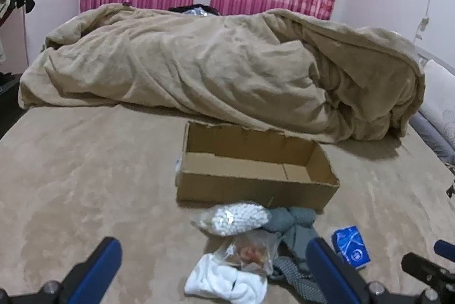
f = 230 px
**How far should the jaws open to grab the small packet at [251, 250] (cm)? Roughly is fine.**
6

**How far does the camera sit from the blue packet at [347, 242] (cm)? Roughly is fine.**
31

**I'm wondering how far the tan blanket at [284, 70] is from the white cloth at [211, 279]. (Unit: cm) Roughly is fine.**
44

